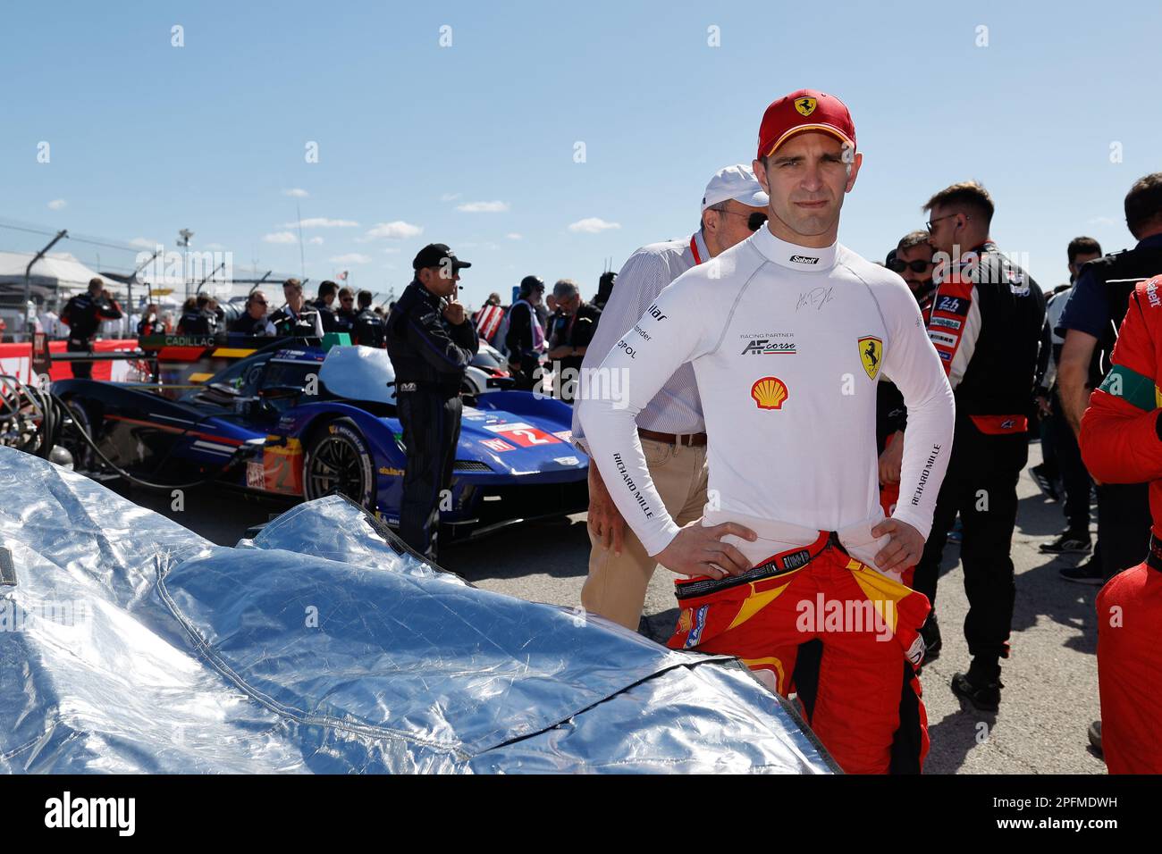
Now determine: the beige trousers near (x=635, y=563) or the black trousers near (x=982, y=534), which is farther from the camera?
The black trousers.

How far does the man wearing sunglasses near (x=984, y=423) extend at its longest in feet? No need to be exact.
5 feet.

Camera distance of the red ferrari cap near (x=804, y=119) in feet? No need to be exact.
9 feet.

